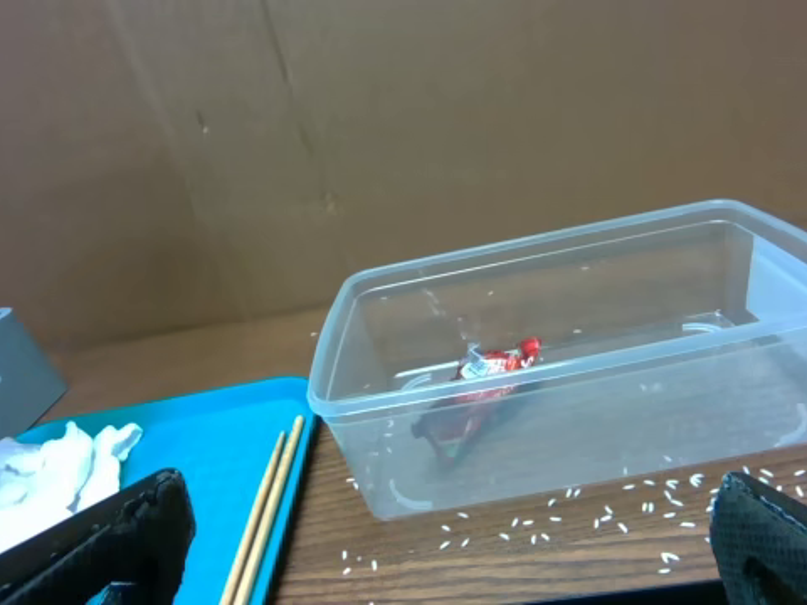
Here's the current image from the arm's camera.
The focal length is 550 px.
Query: How far apart are the jaw tips and the teal tray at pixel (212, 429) in mm? Digits only.
Result: 425
